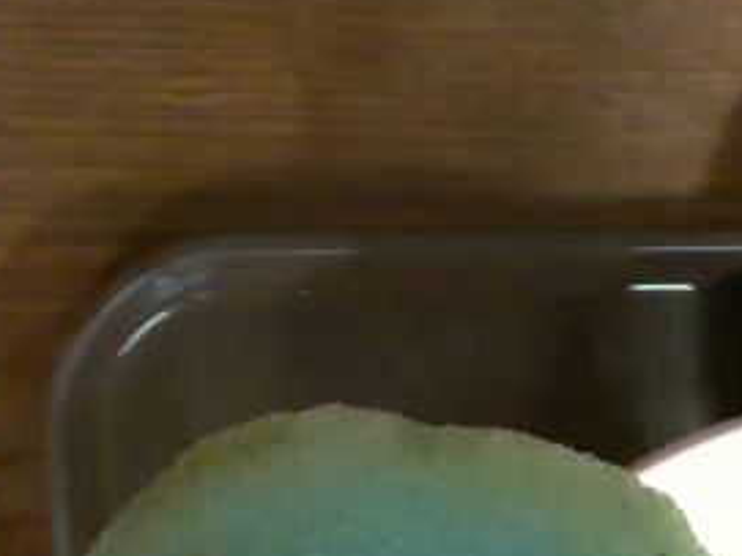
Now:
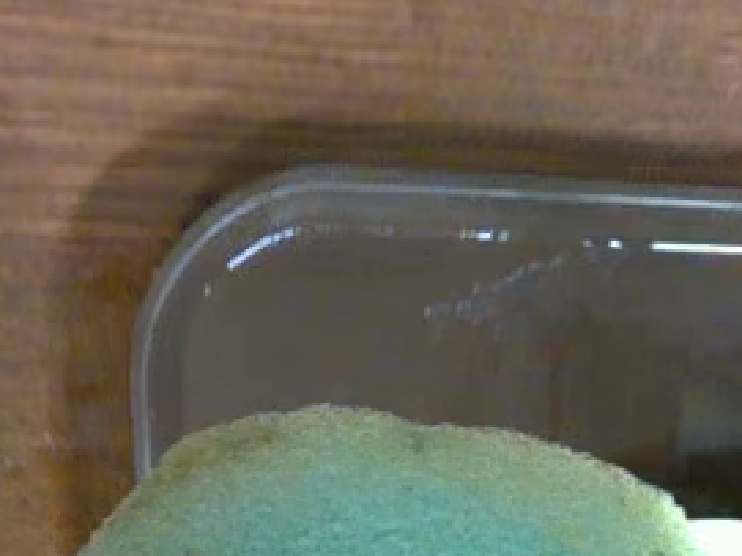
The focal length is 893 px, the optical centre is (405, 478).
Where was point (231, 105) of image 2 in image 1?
[131, 182]
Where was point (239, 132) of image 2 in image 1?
[140, 208]
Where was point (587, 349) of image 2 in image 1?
[494, 392]
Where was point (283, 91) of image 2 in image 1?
[181, 167]
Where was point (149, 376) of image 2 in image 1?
[64, 443]
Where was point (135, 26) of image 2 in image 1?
[33, 114]
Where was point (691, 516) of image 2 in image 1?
hidden
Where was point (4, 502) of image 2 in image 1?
out of view
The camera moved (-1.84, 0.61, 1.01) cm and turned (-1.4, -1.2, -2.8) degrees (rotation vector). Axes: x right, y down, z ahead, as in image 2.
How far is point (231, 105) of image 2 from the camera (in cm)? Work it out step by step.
Same point in image 1: (131, 182)
Lens distortion: small
Corrected for the turn = (131, 182) rotated by (1.4, 1.2, 2.8) degrees = (164, 147)
Parallax in x = 164 − 231 = -67 px
Pixels from centre = 164 − 405 = -241 px
Depth = (focal length × move right − pixels from centre × move ahead) ÷ parallax = (893 × (-1.84) − (-241) × 1.01) ÷ (-67) = (-1643.12 − (-243.41)) ÷ (-67) = -1399.71 ÷ (-67) = 20.9 cm
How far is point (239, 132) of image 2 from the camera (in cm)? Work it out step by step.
Same point in image 1: (140, 208)
Lens distortion: small
Corrected for the turn = (140, 208) rotated by (1.4, 1.2, 2.8) degrees = (172, 173)
Parallax in x = 172 − 239 = -67 px
Pixels from centre = 172 − 405 = -233 px
Depth = (focal length × move right − pixels from centre × move ahead) ÷ parallax = (893 × (-1.84) − (-233) × 1.01) ÷ (-67) = (-1643.12 − (-235.33)) ÷ (-67) = -1407.79 ÷ (-67) = 21.0 cm
